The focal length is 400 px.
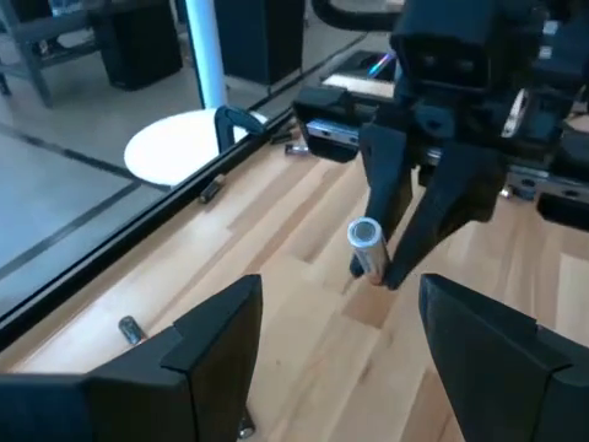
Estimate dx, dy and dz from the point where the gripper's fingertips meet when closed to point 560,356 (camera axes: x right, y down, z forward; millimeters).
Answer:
(28, 2, -48)

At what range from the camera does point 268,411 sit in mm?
286

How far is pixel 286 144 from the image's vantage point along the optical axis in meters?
0.589

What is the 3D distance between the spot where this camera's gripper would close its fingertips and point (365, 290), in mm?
270

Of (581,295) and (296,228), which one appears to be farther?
(296,228)

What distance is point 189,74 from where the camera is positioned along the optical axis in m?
3.508

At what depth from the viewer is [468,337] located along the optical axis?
80 millimetres

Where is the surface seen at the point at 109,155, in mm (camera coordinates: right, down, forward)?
(-1123, -400, 2463)

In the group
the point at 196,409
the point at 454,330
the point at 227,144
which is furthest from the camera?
the point at 227,144

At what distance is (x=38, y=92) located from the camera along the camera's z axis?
3071mm

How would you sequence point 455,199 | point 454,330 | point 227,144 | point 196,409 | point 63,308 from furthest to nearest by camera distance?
1. point 227,144
2. point 63,308
3. point 455,199
4. point 454,330
5. point 196,409

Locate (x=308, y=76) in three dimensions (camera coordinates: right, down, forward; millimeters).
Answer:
(119, -1190, 3283)

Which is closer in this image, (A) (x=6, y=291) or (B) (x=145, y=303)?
(B) (x=145, y=303)

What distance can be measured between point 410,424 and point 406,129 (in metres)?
0.203

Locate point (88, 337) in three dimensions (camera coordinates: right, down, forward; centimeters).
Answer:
(-17.7, 10.0, 34.7)

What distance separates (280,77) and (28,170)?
1.864m

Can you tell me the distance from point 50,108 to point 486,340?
3.634 metres

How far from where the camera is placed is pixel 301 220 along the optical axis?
45.8 cm

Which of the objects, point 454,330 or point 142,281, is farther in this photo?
point 142,281

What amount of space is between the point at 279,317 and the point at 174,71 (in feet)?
11.976

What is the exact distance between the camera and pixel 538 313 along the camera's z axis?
337 mm

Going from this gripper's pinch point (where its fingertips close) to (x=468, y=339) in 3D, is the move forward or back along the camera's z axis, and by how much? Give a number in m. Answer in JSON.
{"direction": "back", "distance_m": 0.029}

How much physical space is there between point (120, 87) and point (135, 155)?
2.690 m

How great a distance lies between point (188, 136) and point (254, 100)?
2.036 m

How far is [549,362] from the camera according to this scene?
0.195 ft

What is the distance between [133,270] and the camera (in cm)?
40.8

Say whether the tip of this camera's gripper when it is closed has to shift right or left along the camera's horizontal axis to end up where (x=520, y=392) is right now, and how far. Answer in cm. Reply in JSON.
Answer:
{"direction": "right", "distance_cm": 2.3}
